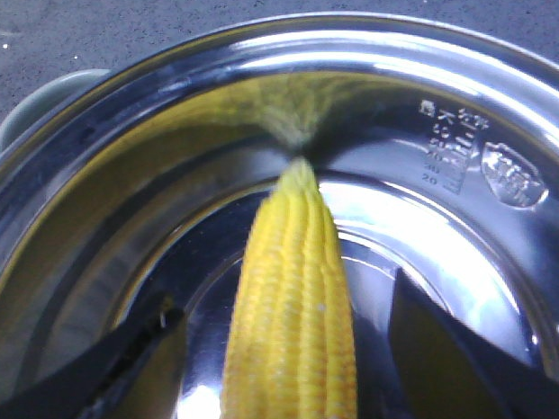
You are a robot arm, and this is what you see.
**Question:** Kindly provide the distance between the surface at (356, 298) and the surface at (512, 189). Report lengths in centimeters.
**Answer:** 8.4 centimeters

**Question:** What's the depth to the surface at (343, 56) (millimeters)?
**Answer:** 173 millimeters

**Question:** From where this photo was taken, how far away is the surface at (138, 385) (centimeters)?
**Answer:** 8.7 centimeters

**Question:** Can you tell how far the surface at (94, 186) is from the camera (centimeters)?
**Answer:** 17.9 centimeters

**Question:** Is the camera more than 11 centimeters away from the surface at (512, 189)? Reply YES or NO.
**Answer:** YES

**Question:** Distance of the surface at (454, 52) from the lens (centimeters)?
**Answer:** 15.9 centimeters

